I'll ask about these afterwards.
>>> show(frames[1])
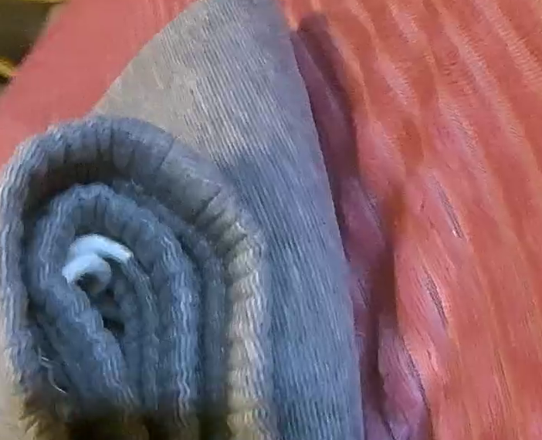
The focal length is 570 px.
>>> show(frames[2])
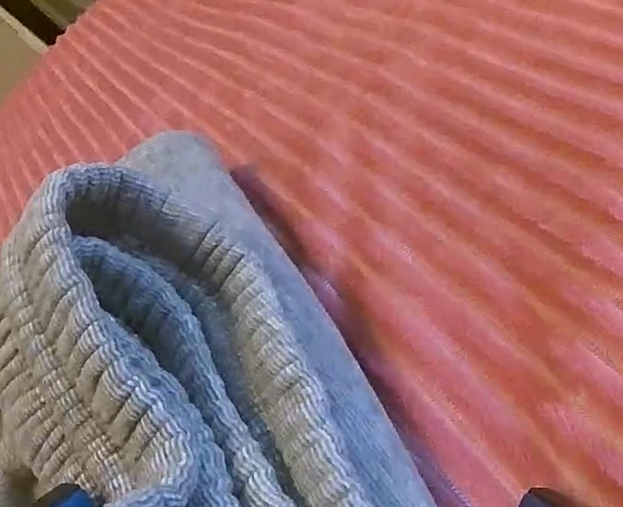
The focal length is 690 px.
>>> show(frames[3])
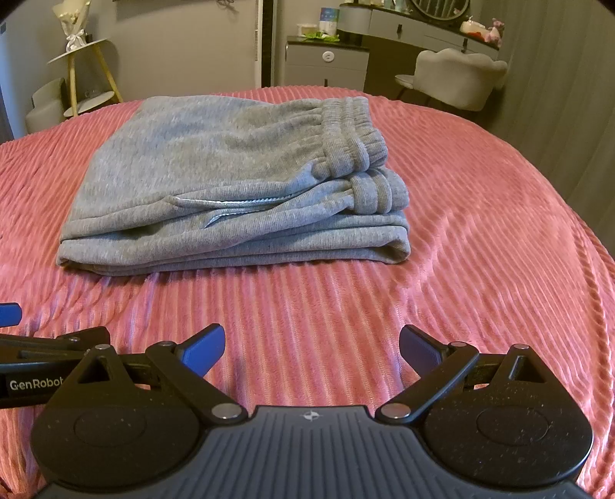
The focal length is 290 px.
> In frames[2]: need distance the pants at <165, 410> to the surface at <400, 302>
3.0 inches
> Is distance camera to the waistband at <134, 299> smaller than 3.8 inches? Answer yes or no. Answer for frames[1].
no
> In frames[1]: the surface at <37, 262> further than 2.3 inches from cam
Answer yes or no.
yes
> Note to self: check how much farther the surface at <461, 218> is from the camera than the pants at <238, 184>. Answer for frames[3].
3.6 inches
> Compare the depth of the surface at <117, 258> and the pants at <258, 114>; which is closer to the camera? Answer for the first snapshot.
the surface at <117, 258>
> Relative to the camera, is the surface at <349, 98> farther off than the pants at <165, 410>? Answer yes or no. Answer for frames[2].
yes
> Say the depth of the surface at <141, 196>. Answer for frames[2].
7.1 inches
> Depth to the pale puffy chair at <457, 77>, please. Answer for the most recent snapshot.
41.9 inches
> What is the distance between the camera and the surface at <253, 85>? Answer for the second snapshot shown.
11.8 inches
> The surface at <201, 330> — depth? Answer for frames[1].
5.5 inches
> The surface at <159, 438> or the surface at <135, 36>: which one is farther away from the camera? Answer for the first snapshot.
the surface at <135, 36>
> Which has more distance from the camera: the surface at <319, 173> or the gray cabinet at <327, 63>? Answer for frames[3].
the gray cabinet at <327, 63>
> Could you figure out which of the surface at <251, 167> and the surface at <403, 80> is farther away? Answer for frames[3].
the surface at <403, 80>
